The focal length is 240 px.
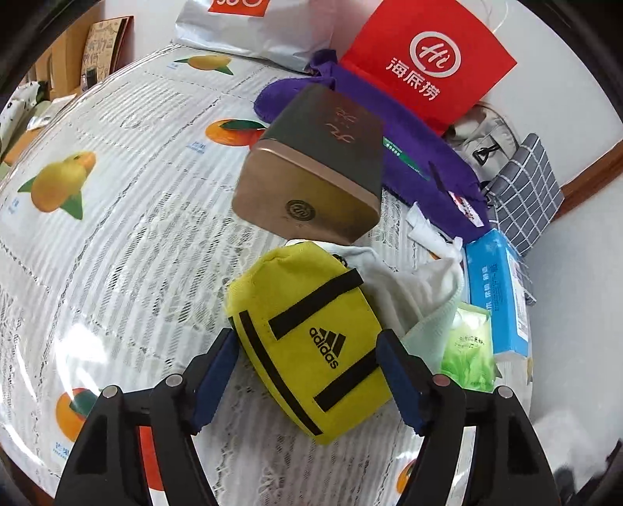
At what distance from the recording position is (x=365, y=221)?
0.131 metres

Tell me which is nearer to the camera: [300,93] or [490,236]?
[300,93]

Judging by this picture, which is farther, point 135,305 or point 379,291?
point 379,291

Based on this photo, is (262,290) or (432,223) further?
(432,223)

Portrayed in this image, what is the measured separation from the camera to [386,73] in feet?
0.894

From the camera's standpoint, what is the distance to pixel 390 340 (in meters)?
0.097

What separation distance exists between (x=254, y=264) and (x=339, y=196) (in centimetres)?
5.5

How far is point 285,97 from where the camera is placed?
180 mm

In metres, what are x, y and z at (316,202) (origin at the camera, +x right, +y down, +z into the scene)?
(0.005, -0.037, 0.128)

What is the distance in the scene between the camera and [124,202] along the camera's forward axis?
4.72 inches

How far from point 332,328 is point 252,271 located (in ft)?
0.169

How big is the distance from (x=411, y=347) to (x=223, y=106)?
25.9cm

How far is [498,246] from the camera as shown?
225mm

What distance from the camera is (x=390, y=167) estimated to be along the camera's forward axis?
214mm

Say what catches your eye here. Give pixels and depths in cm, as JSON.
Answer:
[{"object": "fruit-print bed sheet", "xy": [116, 233], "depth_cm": 11.2}, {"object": "yellow pouch", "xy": [311, 343], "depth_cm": 11.9}, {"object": "pale cloth", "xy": [412, 295], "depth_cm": 14.0}, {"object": "green tin", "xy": [311, 175], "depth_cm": 11.3}]

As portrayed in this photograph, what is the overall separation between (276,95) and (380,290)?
19.4cm

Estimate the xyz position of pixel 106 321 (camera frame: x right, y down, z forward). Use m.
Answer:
(-0.110, 0.028, 0.095)

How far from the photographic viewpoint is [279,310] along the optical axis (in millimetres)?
115
